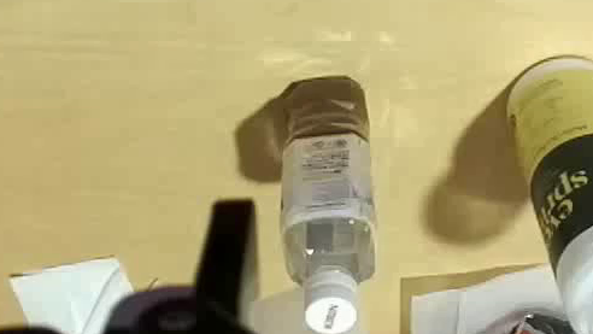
Quick one: depth of the bottle at (328, 181) in centimetres?
Answer: 55.3 centimetres
Tell me the width of the bottle at (328, 181) in the real world. In centimetres, please.
Answer: 5.6 centimetres
